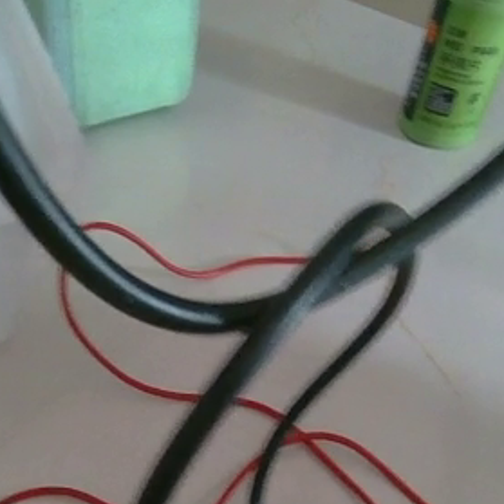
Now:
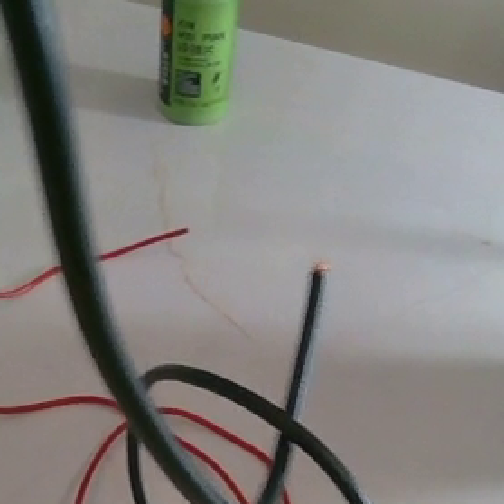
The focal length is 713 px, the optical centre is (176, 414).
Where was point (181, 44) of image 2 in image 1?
[445, 53]
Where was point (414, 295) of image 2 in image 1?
out of view
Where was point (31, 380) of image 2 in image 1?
[195, 368]
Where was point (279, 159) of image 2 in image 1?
out of view
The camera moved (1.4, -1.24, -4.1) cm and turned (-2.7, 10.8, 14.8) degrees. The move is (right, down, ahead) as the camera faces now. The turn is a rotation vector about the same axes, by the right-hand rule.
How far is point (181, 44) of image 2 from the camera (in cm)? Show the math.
Match in image 1: (445, 53)
Lens distortion: small
With the camera's turn undone = (445, 53) rotated by (2.7, -10.8, -14.8) degrees = (205, -14)
Disparity in y = -14 − 44 = -58 px
Pixels from centre = -14 − 414 = -428 px
Depth = (focal length × move down − pixels from centre × move ahead) / disparity = (713 × (-1.24) − (-428) × (-4.1)) / (-58) = (-884.12 − 1754.8) / (-58) = -2638.92 / (-58) = 45.5 cm
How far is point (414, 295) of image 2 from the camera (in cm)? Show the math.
Match in image 1: out of view, so can't triangulate
Estimated depth ≈ 41.1 cm
